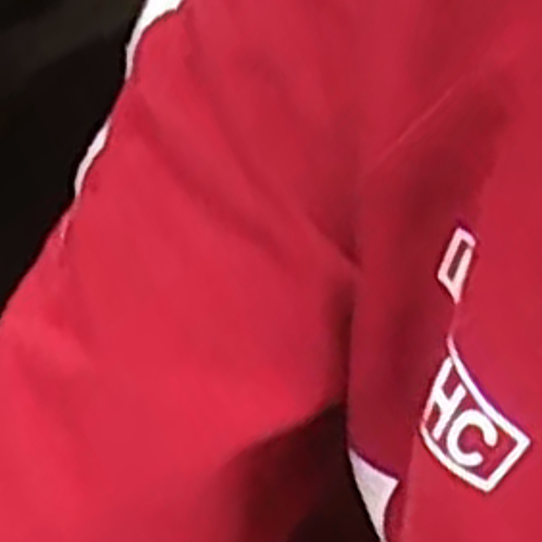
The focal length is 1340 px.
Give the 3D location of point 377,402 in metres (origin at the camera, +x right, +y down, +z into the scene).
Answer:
(0.023, 0.028, 0.289)

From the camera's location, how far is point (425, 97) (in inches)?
9.65

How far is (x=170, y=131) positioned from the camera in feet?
0.872

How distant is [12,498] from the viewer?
28.0 cm

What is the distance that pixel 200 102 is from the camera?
260 millimetres

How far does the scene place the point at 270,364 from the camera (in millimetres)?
276

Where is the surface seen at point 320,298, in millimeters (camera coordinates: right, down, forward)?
(10, 6, 272)

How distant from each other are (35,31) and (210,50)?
0.961 ft

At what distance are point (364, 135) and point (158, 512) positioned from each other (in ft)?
0.297

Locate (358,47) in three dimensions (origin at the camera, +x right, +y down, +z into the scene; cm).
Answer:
(1.6, -4.1, 24.6)

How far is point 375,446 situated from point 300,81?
0.295 ft

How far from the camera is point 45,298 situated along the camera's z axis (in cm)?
29.1

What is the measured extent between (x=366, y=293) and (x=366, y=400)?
3.0 cm

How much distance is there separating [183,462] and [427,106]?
0.090 meters

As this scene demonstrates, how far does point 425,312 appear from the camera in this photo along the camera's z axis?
27.7 cm

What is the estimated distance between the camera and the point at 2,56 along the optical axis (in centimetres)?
51.8

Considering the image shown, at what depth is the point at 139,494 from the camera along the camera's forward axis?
0.908 feet

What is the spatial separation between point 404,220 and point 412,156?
0.050 feet
